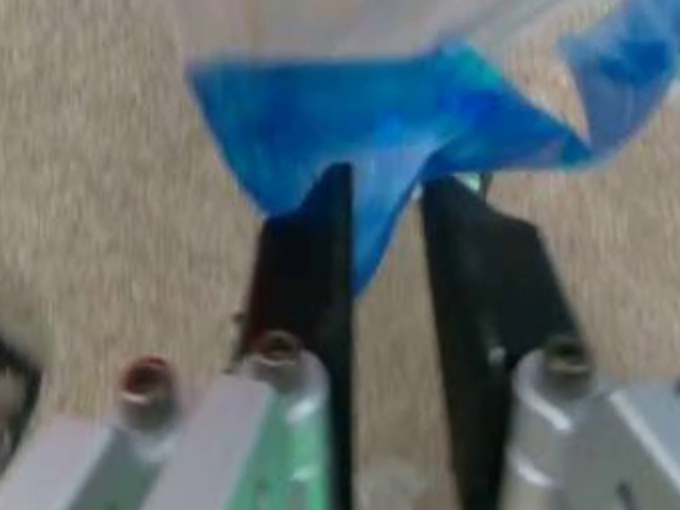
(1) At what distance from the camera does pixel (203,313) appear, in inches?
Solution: 14.5 inches
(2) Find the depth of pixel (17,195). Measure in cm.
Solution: 34.4 centimetres
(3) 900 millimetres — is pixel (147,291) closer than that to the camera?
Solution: Yes
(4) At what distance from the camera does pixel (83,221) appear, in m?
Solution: 0.354 metres
